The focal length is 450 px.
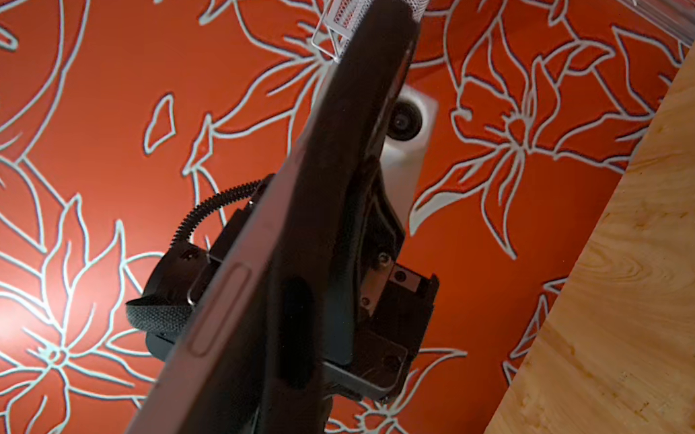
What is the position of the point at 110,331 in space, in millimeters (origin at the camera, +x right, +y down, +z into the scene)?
(-354, 169, 734)

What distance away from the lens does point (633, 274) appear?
1.533ft

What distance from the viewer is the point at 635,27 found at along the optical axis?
657mm

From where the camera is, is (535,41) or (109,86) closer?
(535,41)

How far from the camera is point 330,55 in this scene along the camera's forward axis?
2.279ft

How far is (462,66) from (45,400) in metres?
0.80

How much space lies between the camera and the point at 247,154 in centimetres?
71.0

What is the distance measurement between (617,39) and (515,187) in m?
0.25

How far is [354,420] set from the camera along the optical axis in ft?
2.32

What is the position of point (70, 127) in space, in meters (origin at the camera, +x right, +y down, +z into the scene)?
(-0.387, -0.113, 0.729)

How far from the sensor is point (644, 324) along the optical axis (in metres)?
0.41

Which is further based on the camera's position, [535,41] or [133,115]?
[133,115]

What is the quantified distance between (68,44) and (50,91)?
0.218 ft

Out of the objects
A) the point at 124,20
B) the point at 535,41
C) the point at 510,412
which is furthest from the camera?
the point at 124,20

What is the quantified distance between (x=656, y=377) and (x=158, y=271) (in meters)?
0.41

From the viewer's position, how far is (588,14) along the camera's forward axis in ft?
2.18

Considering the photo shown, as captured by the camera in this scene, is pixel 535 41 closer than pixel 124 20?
Yes

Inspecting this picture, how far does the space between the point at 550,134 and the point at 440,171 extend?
17.6 centimetres

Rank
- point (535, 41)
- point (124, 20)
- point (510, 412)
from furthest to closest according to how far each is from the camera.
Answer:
point (124, 20) → point (535, 41) → point (510, 412)

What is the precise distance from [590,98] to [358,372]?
2.116 feet

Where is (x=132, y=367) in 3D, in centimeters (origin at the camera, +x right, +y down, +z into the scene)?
(-32.6, 22.3, 73.3)

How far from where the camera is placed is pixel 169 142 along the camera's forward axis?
2.356ft

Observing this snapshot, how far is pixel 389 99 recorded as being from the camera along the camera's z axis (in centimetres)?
12.0
